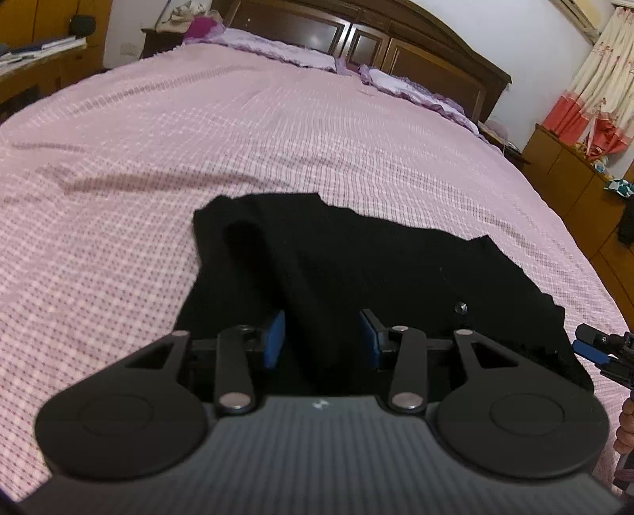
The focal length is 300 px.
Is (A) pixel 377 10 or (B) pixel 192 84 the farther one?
(A) pixel 377 10

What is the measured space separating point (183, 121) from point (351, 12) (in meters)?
1.74

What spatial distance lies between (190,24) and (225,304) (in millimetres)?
1840

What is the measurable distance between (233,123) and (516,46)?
2.34m

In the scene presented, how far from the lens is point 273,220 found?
276 millimetres

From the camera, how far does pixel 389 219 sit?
0.36 m

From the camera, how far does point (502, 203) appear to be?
2.104 ft

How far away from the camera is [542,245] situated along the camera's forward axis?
1.717 feet

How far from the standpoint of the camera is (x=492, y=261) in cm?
36.2

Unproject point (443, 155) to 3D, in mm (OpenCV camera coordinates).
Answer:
(340, -246, 743)

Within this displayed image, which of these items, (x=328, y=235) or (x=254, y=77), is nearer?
(x=328, y=235)

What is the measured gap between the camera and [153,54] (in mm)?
1324

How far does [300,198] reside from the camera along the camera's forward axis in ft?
1.07

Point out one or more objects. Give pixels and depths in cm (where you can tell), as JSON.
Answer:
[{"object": "pink checked bedspread", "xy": [238, 139], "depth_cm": 39.5}, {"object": "dark wooden headboard", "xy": [416, 48], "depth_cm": 157.4}, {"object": "cabinet", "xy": [575, 178]}, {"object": "small black garment", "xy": [357, 269], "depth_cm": 26.1}]

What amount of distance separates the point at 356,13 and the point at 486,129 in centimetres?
115.6

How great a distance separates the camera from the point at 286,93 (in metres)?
0.71

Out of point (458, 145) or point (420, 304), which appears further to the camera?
point (458, 145)

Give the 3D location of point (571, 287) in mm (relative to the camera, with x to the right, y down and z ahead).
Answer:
(515, 89, 437)
